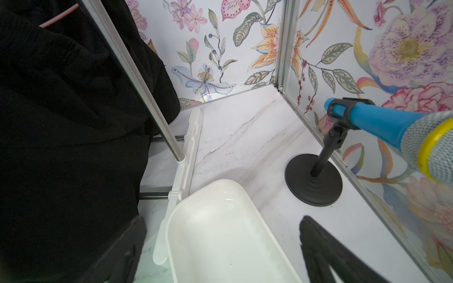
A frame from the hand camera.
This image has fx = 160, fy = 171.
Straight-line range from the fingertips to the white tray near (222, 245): two hundred sixty-two millimetres.
